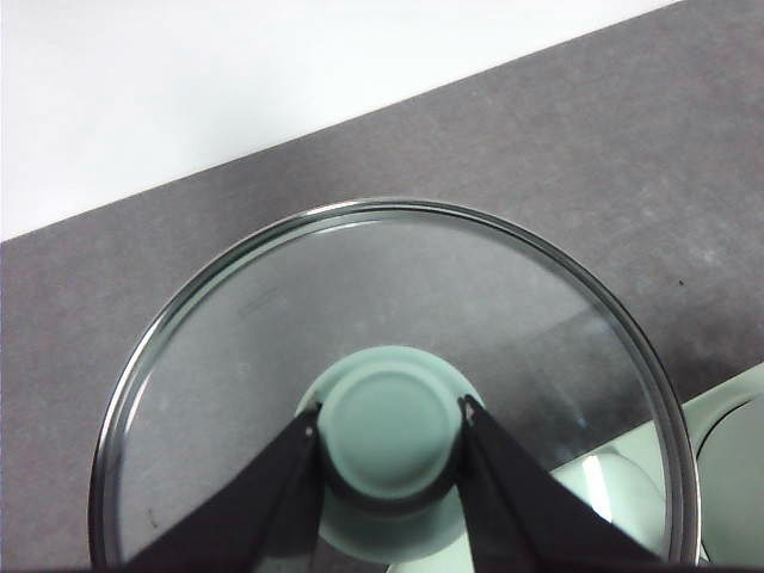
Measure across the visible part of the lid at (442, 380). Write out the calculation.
True size ≈ 15.8 cm
Edge pixels: (119, 383), (667, 379)
Apparent size = √((667 - 119)² + (383 - 379)²) = 548 px
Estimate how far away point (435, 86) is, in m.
0.565
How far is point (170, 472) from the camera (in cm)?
36.8
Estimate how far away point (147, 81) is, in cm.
41.3
